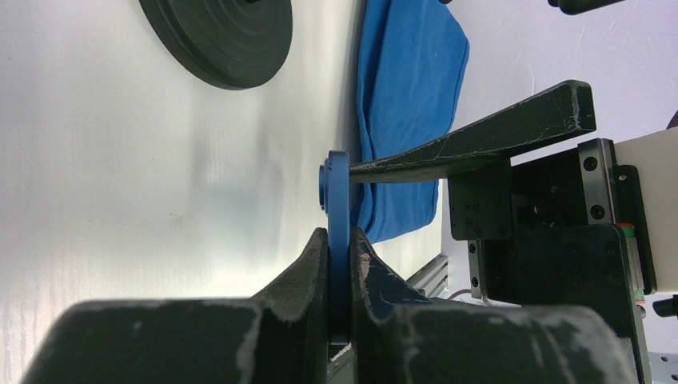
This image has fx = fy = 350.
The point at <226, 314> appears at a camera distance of 3.4 cm.
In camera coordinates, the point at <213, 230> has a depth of 21.8 cm.
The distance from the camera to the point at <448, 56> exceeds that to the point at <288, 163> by 23.7 cm.
